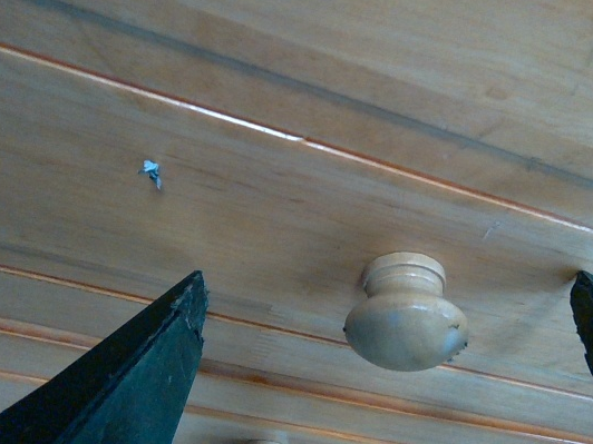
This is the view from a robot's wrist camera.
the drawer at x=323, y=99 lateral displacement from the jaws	Left 0.011 metres
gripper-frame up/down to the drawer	Up 0.046 metres
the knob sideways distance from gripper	Right 0.004 metres
